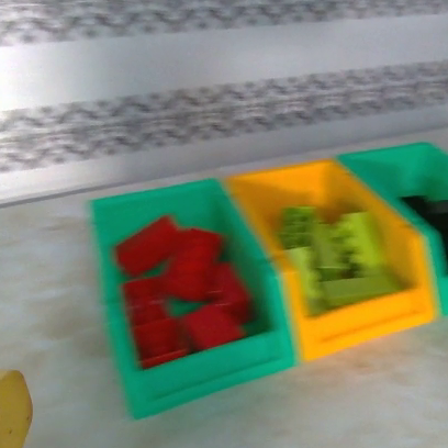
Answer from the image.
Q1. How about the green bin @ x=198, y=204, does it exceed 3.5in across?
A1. yep

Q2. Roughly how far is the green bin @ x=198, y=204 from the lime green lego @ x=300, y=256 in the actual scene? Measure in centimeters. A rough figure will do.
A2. 12

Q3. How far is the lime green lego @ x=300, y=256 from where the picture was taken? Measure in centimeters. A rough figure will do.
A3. 34

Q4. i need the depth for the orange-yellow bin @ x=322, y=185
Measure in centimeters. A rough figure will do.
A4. 44

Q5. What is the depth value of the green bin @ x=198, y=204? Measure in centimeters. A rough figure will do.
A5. 40

